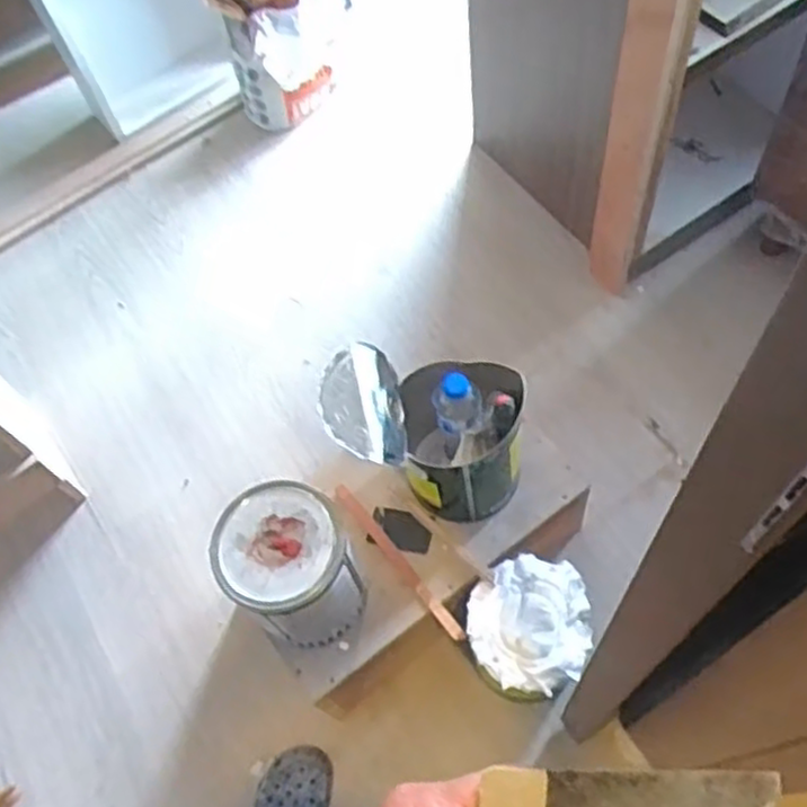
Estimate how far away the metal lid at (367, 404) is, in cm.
100.6
